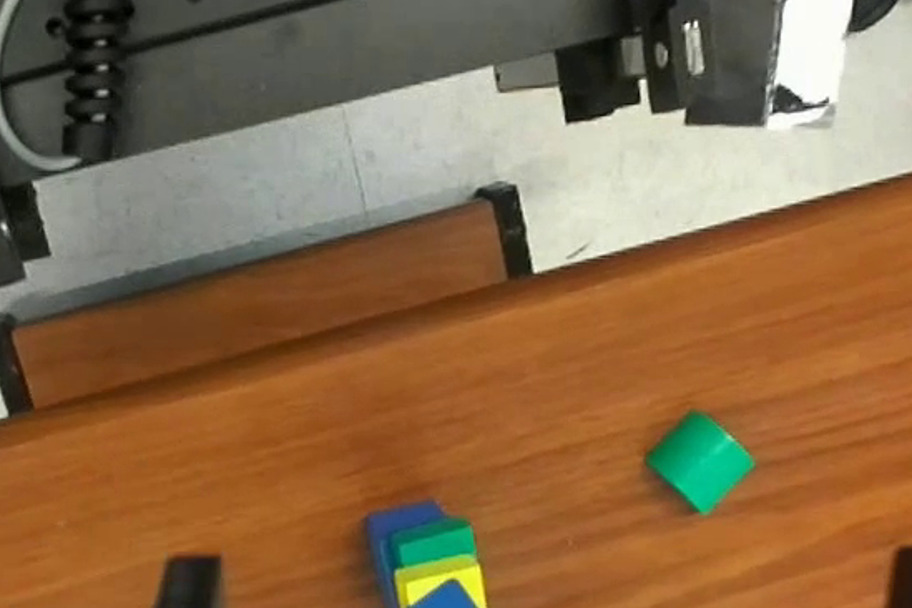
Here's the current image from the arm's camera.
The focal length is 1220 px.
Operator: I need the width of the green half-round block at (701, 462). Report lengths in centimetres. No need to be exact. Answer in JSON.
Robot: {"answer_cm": 4}
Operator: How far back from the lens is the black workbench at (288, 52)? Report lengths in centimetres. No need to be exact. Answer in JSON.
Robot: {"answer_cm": 46}
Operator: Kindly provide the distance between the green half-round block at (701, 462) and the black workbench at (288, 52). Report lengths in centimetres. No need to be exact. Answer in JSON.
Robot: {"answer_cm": 23}
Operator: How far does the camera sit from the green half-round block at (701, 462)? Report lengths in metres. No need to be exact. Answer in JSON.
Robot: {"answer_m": 0.51}
